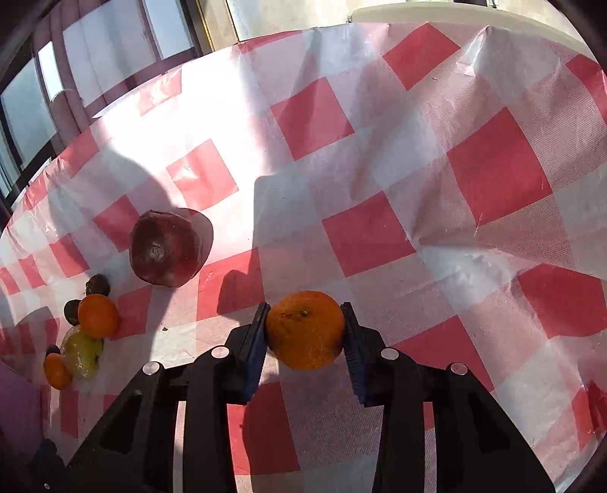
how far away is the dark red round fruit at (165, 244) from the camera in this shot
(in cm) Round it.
Approximately 15 centimetres.
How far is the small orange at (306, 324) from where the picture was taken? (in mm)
Approximately 92 millimetres.
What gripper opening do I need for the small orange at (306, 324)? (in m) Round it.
Approximately 0.03 metres.
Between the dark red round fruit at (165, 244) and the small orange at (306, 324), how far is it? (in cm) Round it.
Approximately 12 centimetres.
